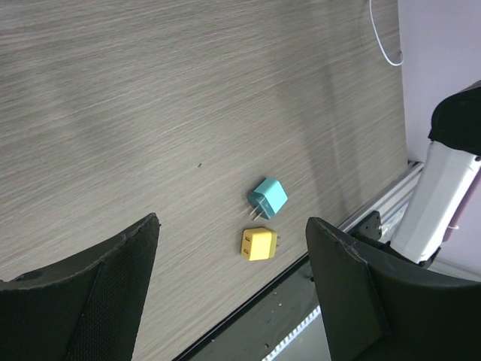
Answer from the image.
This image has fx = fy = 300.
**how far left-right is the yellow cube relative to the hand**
3.0 cm right

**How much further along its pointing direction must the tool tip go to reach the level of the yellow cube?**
11.8 cm

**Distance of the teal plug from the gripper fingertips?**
25.8 cm

